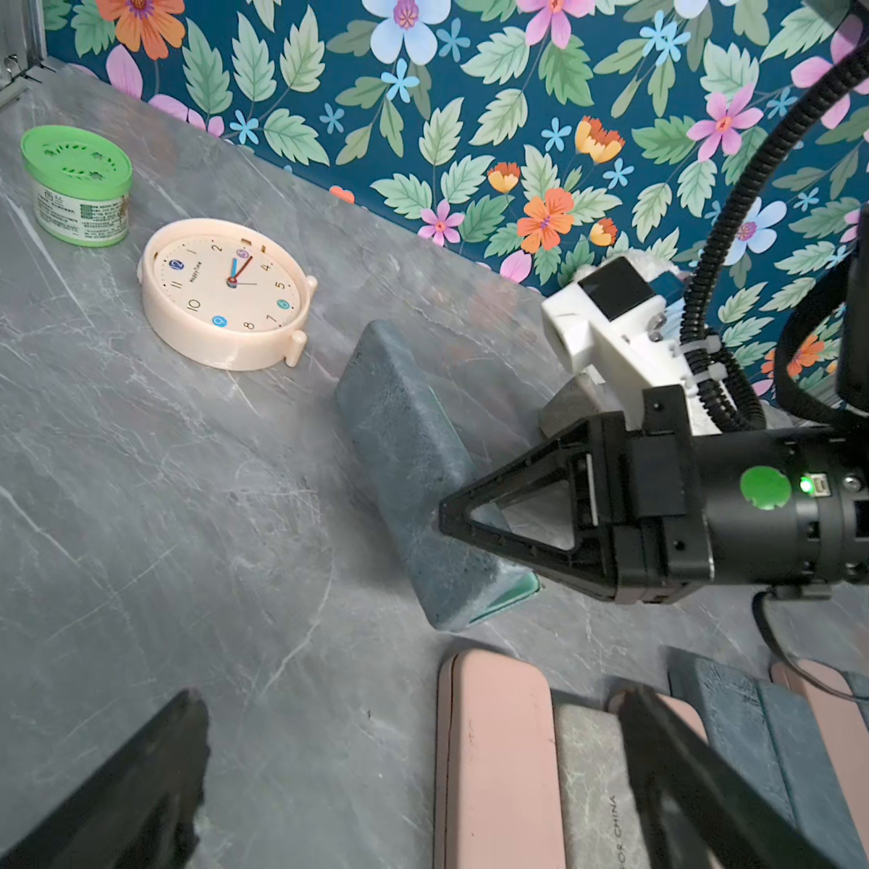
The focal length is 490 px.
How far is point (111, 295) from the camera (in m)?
0.369
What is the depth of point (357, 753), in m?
0.274
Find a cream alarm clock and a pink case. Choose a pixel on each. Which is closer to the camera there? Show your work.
Cream alarm clock: at (227, 291), depth ~ 38.3 cm
Pink case: at (497, 828), depth ~ 25.6 cm
Compare the depths: 25.6 < 38.3
Answer: pink case
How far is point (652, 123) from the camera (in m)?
0.542
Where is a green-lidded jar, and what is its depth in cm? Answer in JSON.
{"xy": [77, 164], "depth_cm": 35.6}
